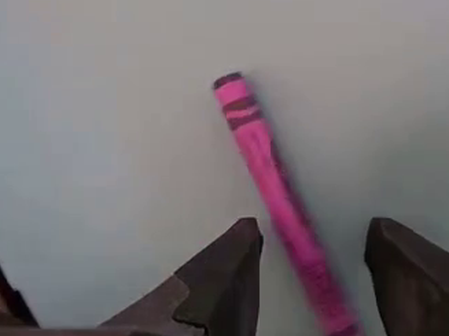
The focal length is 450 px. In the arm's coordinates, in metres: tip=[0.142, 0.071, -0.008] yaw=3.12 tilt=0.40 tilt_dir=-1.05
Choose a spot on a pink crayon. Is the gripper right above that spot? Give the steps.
Pink crayon: at (284, 228)
Going straight down, the gripper lands at: (315, 240)
Error right in the image ≈ -0.007 m
Error up in the image ≈ 0.004 m
Image right, in the arm's axes = (cos(yaw), sin(yaw)) = (cos(3.12), sin(3.12)) = (-1.000, 0.022)
Image up, in the arm's axes = (-sin(yaw), cos(yaw)) = (-0.022, -1.000)
Move = error right × image right + error up × image up = -0.007 × (-1.000, 0.022) + 0.004 × (-0.022, -1.000) = (0.007, -0.004) m
New position = tip + move = (0.142, 0.071) + (0.007, -0.004) = (0.149, 0.067) m
Length of the move = √(0.007² + (-0.004)²) = 0.008 m
Lined up (within 0.02 m)? 0.008 < 0.02, so yes
